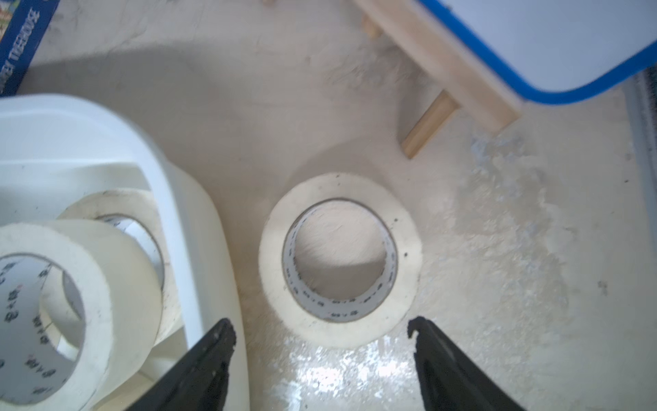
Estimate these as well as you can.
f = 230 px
**For a robot that picked up the art tape roll seen at (334, 323), which way would it carry it to reach the cream masking-tape roll seen at (124, 206), left or right in the frame?
A. left
B. right**
A

**Hey, if I nudge the gripper 2cm forward, are the fingertips going to end up short of the art tape roll seen at (334, 323)?
A. Yes
B. No**
A

**The art tape roll seen at (334, 323) stays where it is. Does the cream masking-tape roll seen at (124, 206) need to move up or down in the image to get there?
A. up
B. down**
B

